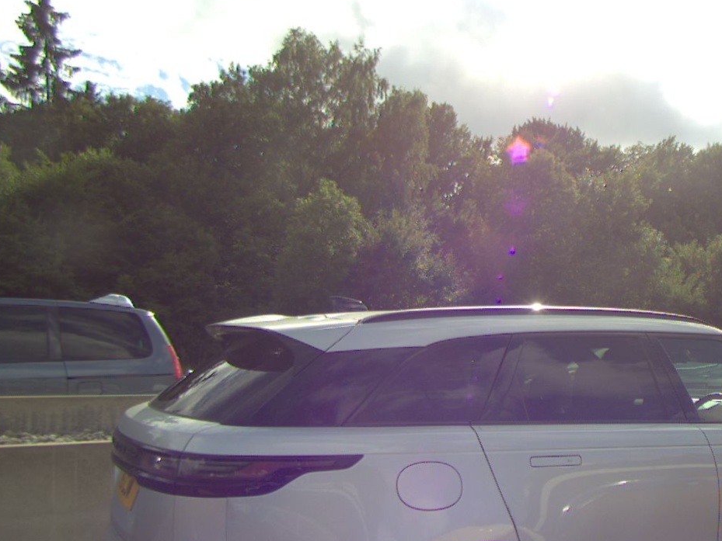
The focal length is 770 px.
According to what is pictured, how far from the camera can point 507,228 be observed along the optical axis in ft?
135

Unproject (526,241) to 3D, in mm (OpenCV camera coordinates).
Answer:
(8818, -1533, 40091)

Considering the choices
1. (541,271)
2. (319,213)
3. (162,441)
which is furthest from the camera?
(541,271)

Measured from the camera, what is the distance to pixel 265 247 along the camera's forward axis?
52224 mm

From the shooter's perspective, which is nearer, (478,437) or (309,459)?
(309,459)

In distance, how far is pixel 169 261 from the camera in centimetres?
4346

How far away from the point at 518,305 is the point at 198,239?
18660 mm

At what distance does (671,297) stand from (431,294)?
1572cm

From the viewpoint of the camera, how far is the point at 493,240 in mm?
40592

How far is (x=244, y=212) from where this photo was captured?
165ft

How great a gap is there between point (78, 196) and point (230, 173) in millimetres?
11065

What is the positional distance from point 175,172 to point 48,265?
12.2m

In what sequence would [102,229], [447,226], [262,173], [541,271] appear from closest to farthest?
1. [541,271]
2. [102,229]
3. [262,173]
4. [447,226]

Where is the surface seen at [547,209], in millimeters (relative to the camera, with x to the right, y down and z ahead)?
(10274, -3265, 41487)

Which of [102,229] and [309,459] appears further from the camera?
[102,229]

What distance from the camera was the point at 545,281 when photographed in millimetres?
42031

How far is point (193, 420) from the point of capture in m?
2.36

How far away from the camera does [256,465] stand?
7.56ft

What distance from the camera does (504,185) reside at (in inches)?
1628

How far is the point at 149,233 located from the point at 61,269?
21.7ft

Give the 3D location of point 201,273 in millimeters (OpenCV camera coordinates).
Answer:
(-8446, 268, 43805)

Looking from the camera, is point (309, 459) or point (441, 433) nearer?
point (309, 459)

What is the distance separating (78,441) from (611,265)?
41.7 metres
